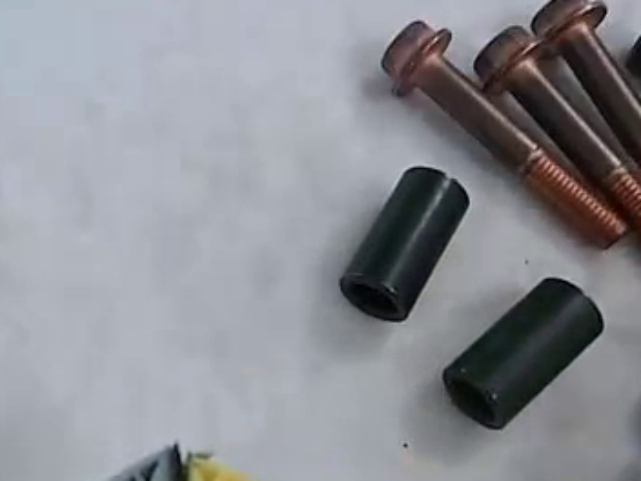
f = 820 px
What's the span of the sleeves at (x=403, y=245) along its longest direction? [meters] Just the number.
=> 0.037
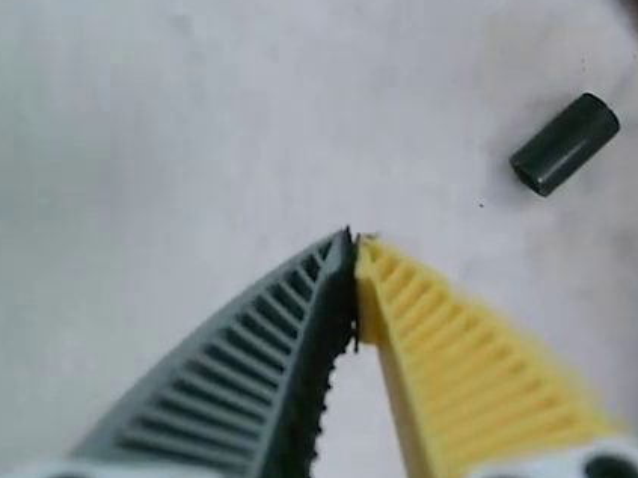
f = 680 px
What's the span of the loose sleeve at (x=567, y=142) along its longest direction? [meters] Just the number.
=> 0.037
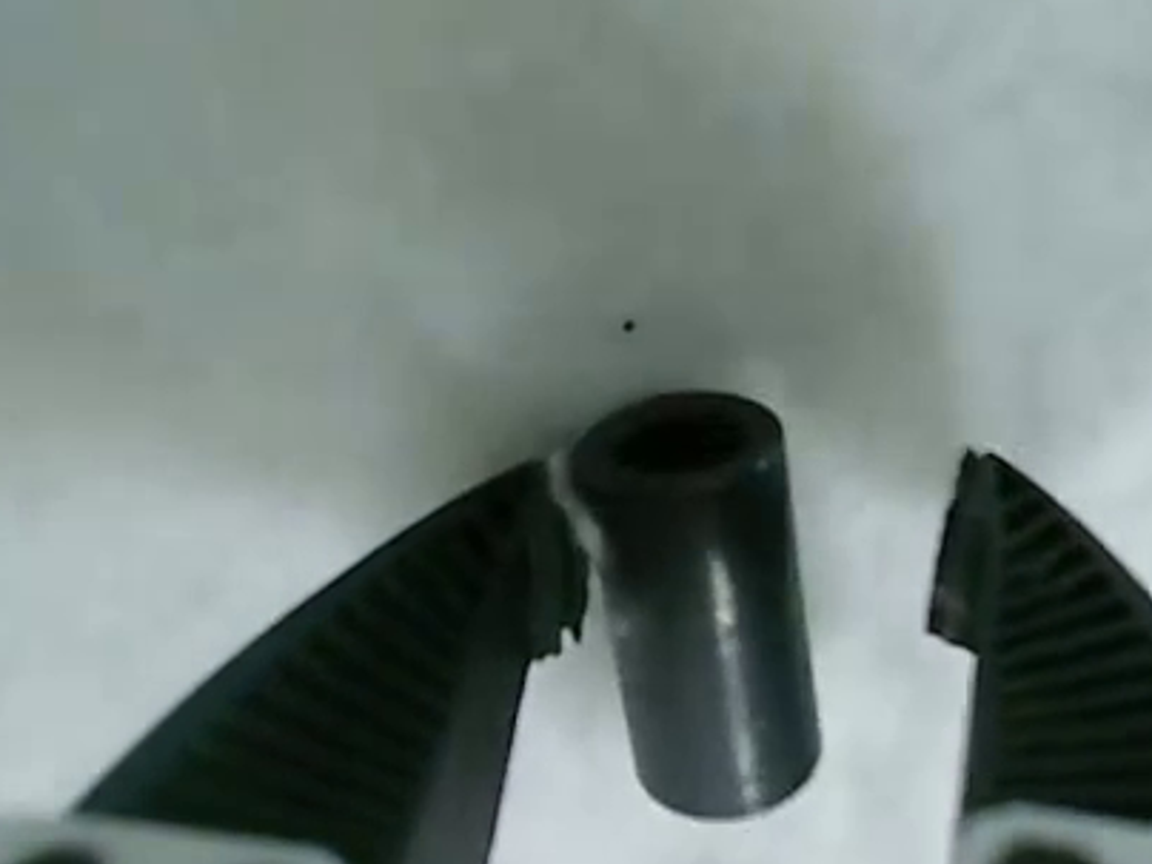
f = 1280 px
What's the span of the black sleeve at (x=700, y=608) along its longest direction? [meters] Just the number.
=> 0.046
